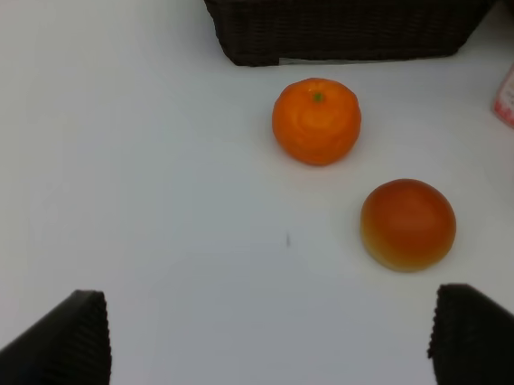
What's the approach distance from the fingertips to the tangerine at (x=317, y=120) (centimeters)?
~29.1 centimeters
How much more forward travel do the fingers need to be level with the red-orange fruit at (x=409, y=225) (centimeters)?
~21.0 centimeters
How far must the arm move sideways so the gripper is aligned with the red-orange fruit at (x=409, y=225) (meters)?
Right: 0.097 meters
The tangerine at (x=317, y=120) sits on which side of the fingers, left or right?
Right
